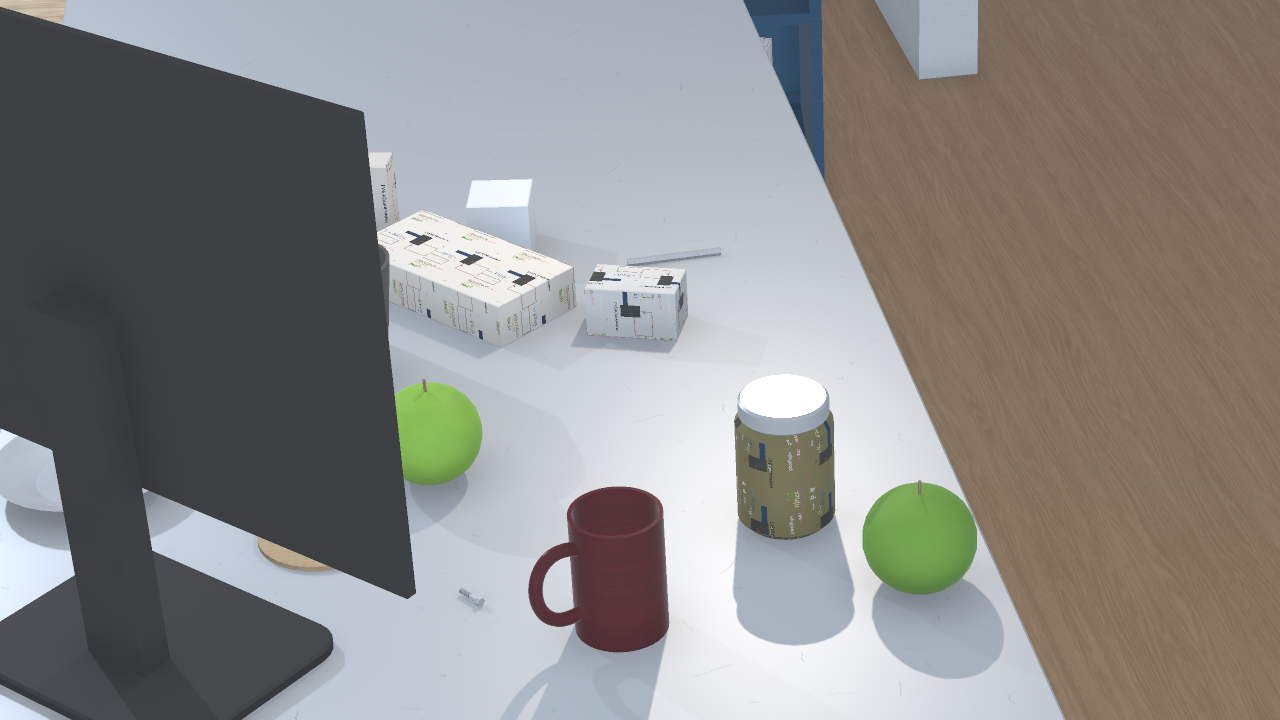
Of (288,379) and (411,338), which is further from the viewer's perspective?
(411,338)

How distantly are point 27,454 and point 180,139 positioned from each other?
1.882ft

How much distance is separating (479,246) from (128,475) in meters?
0.605

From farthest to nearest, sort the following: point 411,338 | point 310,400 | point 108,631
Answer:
point 411,338, point 108,631, point 310,400

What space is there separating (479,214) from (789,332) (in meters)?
0.307

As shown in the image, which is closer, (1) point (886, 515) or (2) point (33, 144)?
(2) point (33, 144)

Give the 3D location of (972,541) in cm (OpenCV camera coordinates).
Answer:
(23.0, 12.6, 186.3)

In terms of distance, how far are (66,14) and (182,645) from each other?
126.7 centimetres

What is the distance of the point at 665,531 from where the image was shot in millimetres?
1976

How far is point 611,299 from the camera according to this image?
2.222m

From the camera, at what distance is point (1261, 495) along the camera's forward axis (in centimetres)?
324.3

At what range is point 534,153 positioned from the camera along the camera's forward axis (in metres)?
2.566

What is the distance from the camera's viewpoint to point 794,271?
7.633ft

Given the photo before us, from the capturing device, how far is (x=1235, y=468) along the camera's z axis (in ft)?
10.826

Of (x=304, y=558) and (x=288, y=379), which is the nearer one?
(x=288, y=379)

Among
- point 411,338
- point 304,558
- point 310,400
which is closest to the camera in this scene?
point 310,400

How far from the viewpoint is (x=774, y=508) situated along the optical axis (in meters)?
1.939

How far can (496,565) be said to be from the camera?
76.66 inches

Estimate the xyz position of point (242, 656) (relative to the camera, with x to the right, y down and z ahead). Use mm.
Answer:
(-273, 204, 1846)

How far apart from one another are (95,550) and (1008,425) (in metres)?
1.818

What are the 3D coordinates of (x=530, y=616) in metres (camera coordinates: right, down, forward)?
(-0.077, 0.180, 1.888)

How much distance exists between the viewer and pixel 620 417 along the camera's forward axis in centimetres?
212.3

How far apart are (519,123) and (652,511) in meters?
0.861
